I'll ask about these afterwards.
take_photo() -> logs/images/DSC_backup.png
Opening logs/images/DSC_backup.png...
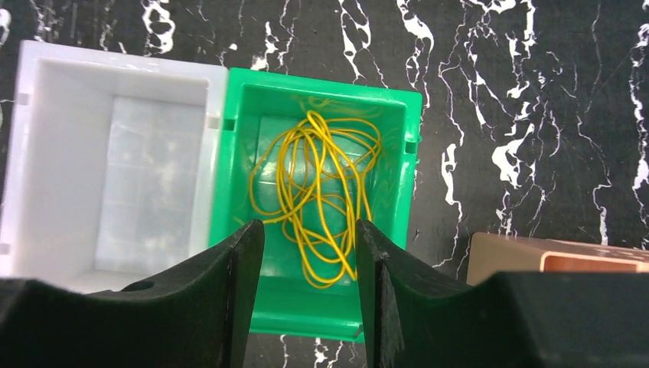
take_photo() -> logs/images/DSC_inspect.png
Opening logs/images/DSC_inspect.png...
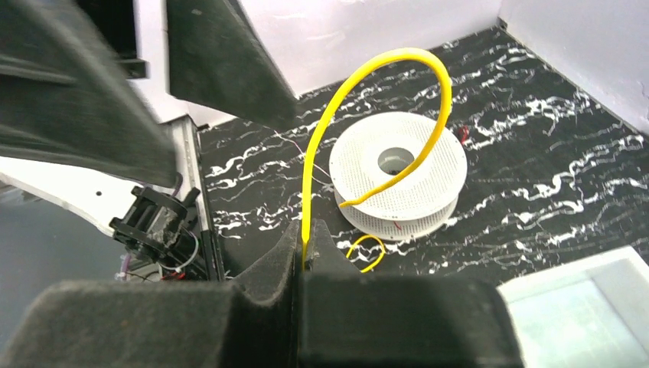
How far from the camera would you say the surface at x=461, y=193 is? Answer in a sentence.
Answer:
From where the picture was taken, the surface at x=461, y=193 is about 0.520 m away.
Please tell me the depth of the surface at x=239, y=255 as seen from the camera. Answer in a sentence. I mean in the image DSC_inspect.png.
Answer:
Seen from the camera, the surface at x=239, y=255 lies at a depth of 0.517 m.
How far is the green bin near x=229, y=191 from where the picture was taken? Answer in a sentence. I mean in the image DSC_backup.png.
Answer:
The distance from the camera to the green bin near x=229, y=191 is 0.200 m.
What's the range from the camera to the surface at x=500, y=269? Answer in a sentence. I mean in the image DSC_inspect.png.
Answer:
The distance from the camera to the surface at x=500, y=269 is 0.449 m.
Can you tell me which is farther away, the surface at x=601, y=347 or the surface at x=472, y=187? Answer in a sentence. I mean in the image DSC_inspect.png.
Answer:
From the camera's viewpoint, the farther of the surface at x=601, y=347 and the surface at x=472, y=187 is the surface at x=472, y=187.
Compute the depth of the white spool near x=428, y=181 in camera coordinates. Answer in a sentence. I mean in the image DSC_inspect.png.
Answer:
Measured from the camera, the white spool near x=428, y=181 is 0.465 m away.
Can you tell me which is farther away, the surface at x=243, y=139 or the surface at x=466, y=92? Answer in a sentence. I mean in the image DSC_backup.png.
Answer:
When the surface at x=243, y=139 and the surface at x=466, y=92 are compared by camera distance, the farther is the surface at x=466, y=92.
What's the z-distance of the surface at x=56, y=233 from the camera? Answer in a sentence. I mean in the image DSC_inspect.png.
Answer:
The estimated depth of the surface at x=56, y=233 from the camera is 0.594 m.
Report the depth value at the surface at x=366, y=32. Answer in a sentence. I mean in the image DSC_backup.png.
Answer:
The depth at the surface at x=366, y=32 is 0.282 m.
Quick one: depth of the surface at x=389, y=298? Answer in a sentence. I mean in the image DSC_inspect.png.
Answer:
The surface at x=389, y=298 has a depth from the camera of 0.032 m.
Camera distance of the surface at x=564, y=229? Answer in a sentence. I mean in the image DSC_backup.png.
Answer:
Relative to the camera, the surface at x=564, y=229 sits at a depth of 0.292 m.
